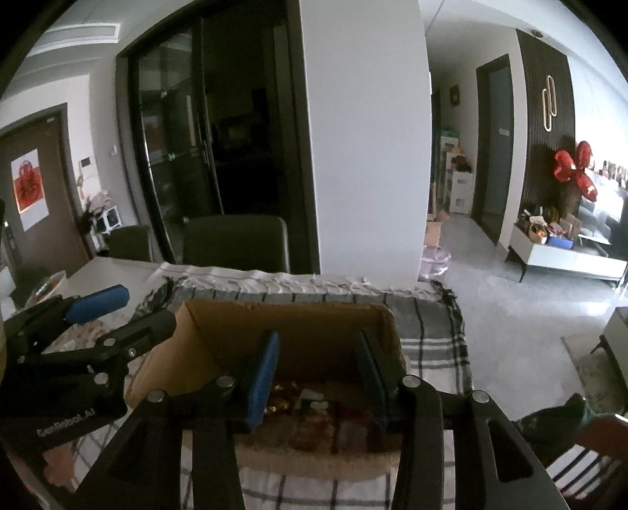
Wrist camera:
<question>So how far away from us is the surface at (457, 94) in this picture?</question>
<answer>249.6 centimeters</answer>
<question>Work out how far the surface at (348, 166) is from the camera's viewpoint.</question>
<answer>109.9 centimeters</answer>
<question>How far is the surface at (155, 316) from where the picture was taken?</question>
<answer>10.8 centimeters</answer>
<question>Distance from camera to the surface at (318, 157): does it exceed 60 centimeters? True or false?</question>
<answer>True</answer>
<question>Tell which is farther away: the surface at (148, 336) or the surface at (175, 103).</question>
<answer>The surface at (175, 103)</answer>
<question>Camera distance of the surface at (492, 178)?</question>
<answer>215.5 centimeters</answer>
